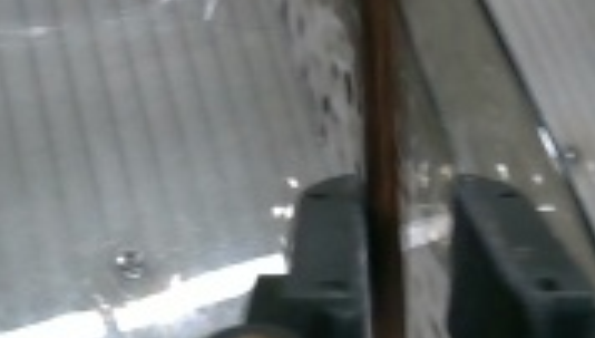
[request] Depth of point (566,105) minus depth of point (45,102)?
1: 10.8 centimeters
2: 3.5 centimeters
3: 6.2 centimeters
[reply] 3: 6.2 centimeters
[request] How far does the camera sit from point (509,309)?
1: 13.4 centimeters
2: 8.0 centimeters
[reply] 2: 8.0 centimeters
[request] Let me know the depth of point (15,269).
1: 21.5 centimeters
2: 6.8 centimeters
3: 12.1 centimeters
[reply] 1: 21.5 centimeters
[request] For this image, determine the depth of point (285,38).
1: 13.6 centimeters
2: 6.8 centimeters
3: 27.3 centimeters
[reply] 3: 27.3 centimeters
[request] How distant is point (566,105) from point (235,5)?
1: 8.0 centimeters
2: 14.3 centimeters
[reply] 2: 14.3 centimeters
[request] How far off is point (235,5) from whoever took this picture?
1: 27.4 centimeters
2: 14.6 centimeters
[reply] 1: 27.4 centimeters
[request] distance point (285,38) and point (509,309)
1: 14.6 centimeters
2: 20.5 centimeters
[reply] 2: 20.5 centimeters
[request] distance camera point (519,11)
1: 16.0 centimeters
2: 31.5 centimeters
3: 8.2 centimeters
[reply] 2: 31.5 centimeters
